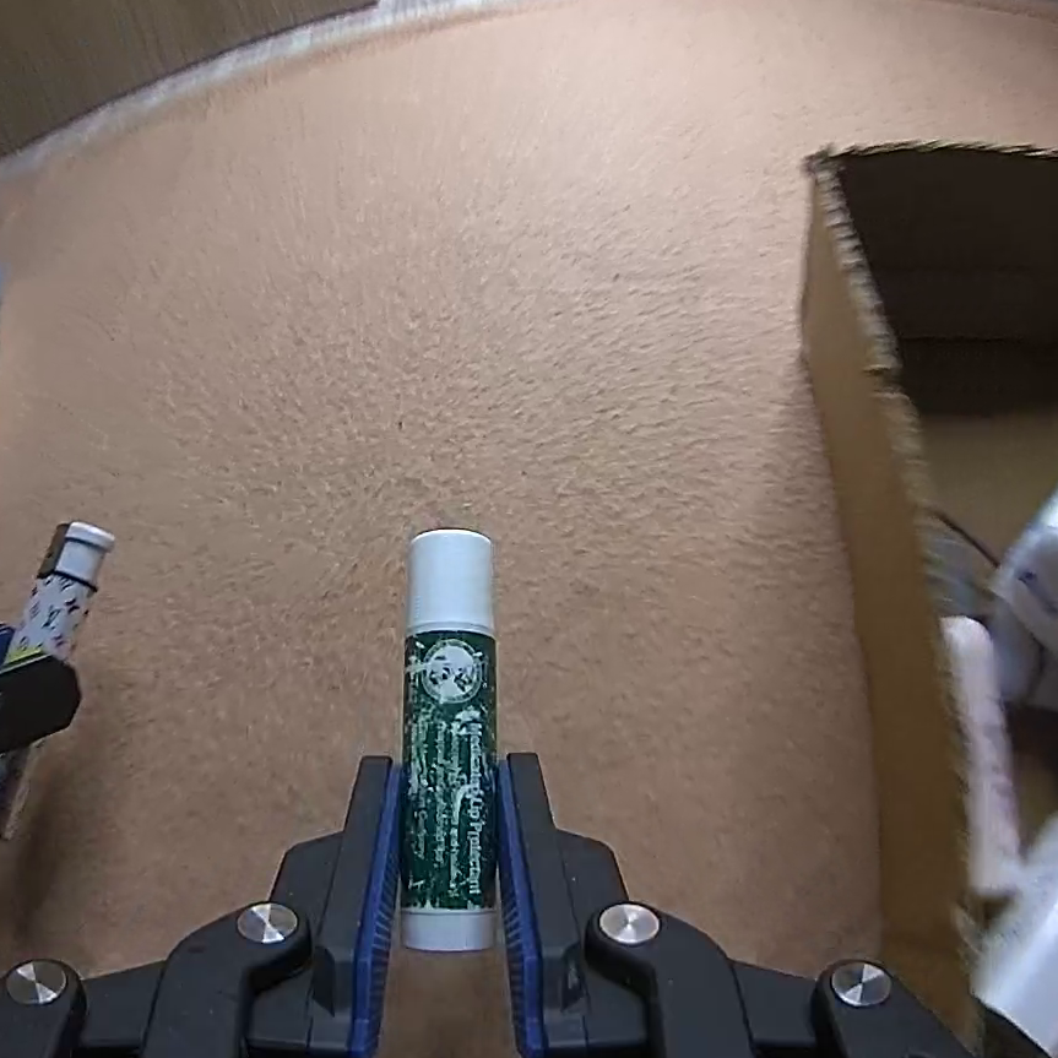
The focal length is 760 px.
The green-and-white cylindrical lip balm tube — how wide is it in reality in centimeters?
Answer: 1.5 cm.
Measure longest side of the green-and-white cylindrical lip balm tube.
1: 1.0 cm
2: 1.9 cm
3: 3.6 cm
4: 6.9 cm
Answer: 4
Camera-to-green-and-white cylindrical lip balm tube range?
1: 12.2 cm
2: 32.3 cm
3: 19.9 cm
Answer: 1
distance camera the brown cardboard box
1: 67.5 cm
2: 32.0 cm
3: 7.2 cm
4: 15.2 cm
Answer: 4
